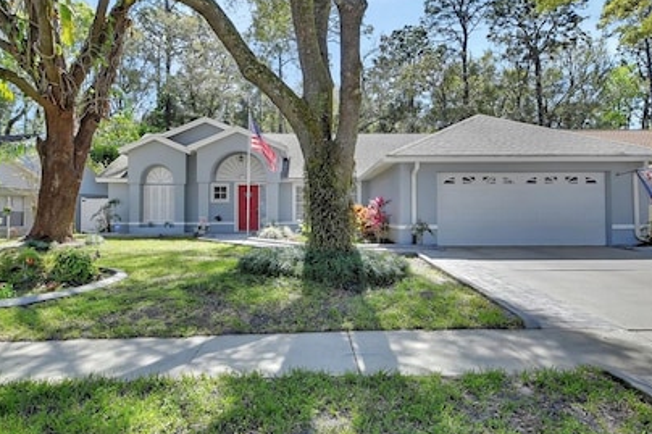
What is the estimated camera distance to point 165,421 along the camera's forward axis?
3.08m

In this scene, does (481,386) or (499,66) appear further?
(499,66)

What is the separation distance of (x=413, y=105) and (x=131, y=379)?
3080 centimetres

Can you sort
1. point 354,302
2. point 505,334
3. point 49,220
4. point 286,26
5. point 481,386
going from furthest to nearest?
point 286,26 → point 49,220 → point 354,302 → point 505,334 → point 481,386

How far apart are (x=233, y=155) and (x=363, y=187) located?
5861 millimetres

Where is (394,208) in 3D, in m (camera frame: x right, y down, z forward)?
(2.26, -0.28, 15.21)

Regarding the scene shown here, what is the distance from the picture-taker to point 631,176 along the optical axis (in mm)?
14058

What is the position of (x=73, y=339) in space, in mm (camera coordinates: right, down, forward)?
(-2692, 1303, 4994)

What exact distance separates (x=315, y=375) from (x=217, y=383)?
0.80 meters

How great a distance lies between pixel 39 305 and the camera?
629 cm

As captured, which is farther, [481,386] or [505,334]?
[505,334]

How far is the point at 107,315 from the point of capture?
229 inches

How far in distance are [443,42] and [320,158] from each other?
27.4 metres

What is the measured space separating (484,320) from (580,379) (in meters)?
1.74

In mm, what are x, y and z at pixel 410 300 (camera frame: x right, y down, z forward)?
(1181, 1159, 6466)

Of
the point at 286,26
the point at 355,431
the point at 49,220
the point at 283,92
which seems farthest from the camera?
the point at 286,26

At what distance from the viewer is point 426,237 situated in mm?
14166

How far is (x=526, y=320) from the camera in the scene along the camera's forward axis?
5494mm

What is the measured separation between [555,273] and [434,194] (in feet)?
17.5

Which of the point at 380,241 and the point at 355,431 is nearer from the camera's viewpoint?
the point at 355,431

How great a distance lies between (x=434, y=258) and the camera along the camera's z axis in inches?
437

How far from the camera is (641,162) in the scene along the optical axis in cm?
1387

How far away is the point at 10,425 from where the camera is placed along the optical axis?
9.93 ft
